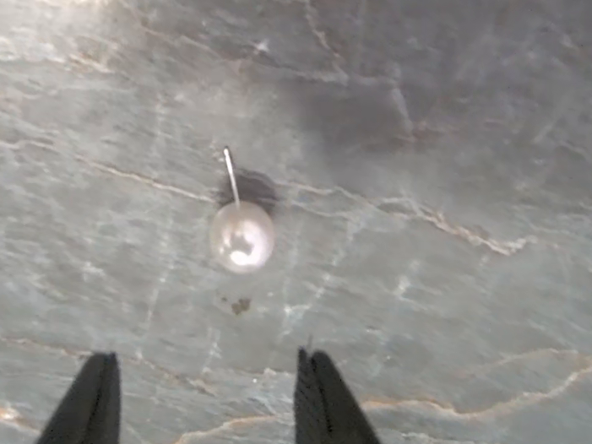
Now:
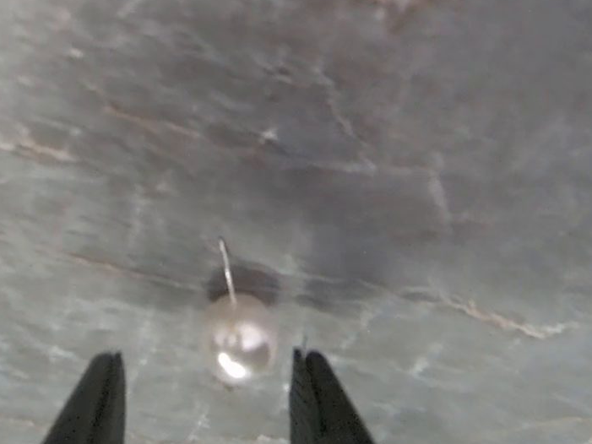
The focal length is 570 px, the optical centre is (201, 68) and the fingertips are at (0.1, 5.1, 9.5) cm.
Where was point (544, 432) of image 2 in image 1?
[525, 367]
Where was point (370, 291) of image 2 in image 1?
[353, 202]
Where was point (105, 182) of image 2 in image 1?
[134, 93]
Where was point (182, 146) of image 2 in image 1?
[195, 58]
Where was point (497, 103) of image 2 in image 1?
[437, 16]
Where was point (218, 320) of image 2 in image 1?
[226, 233]
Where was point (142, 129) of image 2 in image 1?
[164, 43]
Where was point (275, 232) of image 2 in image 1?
[271, 141]
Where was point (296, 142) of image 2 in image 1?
[282, 53]
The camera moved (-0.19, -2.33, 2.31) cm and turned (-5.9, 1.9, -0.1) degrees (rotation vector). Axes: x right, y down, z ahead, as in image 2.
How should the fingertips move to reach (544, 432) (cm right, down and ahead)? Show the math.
In image 1: (525, 367)
Lens distortion: small
Corrected for the turn = (525, 367) rotated by (5.9, -1.9, 0.1) degrees = (486, 292)
Shift in y = 292 - 432 = -140 px
Pixels from centre = 292 - 68 = 224 px
Depth = (focal length * move down - pixels from centre * move ahead) / shift = (570 * (-2.33) - 224 * 2.31) / (-140) = (-1328.1 - 517.44) / (-140) = -1845.54 / (-140) = 13.2 cm
Right of the camera: about 8.0 cm
Down from the camera: about 7.9 cm
Offset = (right, down, depth) - fingertips = (8.0, 7.9, 13.2) - (0.1, 5.1, 9.5) = (7.9, 2.8, 3.7) cm
Between the fingers? no
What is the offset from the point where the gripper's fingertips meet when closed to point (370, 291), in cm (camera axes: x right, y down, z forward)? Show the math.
In image 1: (353, 202)
Lens distortion: small
Corrected for the turn = (353, 202) rotated by (5.9, -1.9, 0.1) degrees = (330, 141)
Shift in y = 141 - 291 = -150 px
Pixels from centre = 141 - 68 = 73 px
Depth = (focal length * move down - pixels from centre * move ahead) / shift = (570 * (-2.33) - 73 * 2.31) / (-150) = (-1328.1 - 168.63) / (-150) = -1496.73 / (-150) = 10.0 cm
Right of the camera: about 3.0 cm
Down from the camera: about 3.7 cm
Offset = (right, down, depth) - fingertips = (3.0, 3.7, 10.0) - (0.1, 5.1, 9.5) = (2.9, -1.4, 0.5) cm
Between the fingers? maybe
